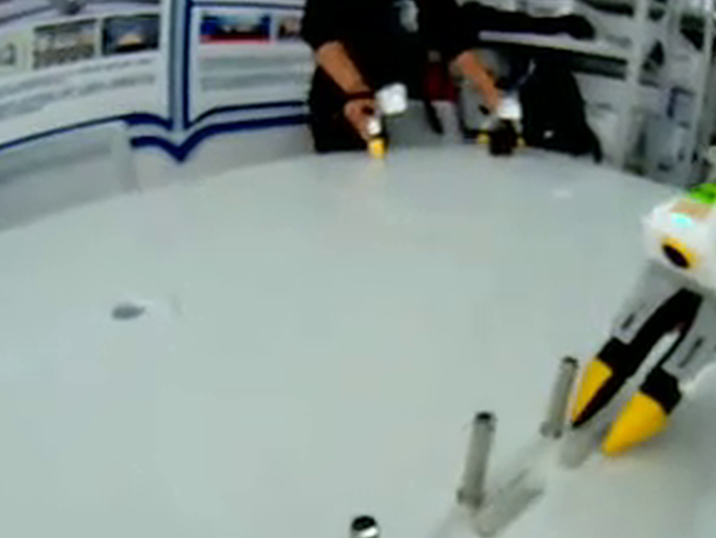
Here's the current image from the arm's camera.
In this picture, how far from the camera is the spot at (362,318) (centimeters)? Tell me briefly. The range from the camera to the spot at (362,318) is 48.0 cm.
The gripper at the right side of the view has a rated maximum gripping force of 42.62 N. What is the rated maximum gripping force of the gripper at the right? Its rated maximum gripping force is 42.62 N.
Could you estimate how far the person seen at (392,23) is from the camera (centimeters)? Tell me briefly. The depth of the person seen at (392,23) is 139.2 cm.
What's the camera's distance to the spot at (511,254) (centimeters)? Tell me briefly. The estimated depth of the spot at (511,254) from the camera is 66.9 cm.
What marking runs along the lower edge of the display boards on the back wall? A dark blue band runs along the lower edge of the boards.
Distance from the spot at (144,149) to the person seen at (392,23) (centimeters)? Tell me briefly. The person seen at (392,23) and the spot at (144,149) are 126.0 cm apart.
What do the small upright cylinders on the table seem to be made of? They seem to be made of shiny metal.
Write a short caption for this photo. A gripper with yellow fingertips reaches toward small upright cylinders on a pale table while someone works at the far side.
